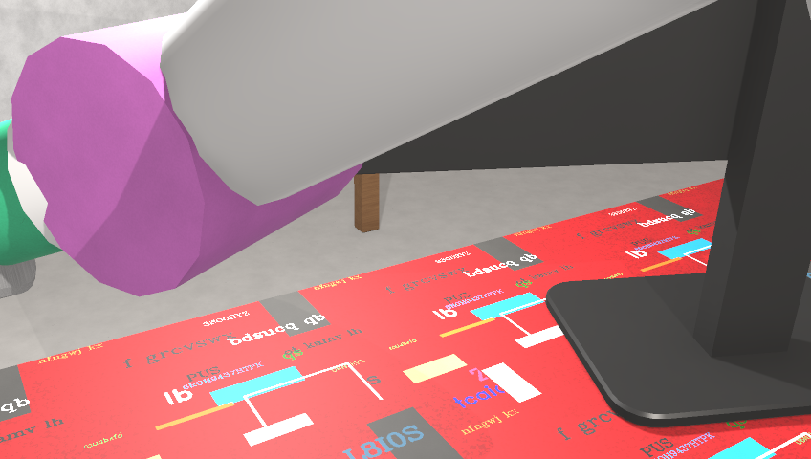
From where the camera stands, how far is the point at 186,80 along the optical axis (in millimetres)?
264

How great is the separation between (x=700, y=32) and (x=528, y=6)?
32.8 centimetres

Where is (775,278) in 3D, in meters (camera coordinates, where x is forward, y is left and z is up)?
(0.503, -0.235, -0.031)

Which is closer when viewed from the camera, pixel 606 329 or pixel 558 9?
pixel 558 9

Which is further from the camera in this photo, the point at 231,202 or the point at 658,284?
the point at 658,284

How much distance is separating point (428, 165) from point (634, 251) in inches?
11.68

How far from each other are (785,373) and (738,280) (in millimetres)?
69

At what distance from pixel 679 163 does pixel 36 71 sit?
2791mm

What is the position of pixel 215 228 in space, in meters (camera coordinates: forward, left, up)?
(0.294, 0.071, 0.001)

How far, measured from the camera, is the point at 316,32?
0.206 metres

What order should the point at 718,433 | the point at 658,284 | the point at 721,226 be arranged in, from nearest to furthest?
the point at 718,433 → the point at 721,226 → the point at 658,284

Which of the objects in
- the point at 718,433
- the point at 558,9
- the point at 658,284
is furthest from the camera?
the point at 658,284

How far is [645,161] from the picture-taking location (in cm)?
48.3

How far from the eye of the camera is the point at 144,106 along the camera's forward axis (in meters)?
0.279

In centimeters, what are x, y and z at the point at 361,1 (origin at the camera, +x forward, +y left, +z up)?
(18.9, 1.0, 5.5)

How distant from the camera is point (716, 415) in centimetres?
47.0

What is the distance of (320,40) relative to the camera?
20.6 cm

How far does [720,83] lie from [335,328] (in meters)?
0.301

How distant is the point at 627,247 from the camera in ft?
2.283

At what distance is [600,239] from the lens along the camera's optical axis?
70.9cm

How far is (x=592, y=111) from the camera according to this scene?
0.464 meters

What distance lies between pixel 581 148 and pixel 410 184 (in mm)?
2146
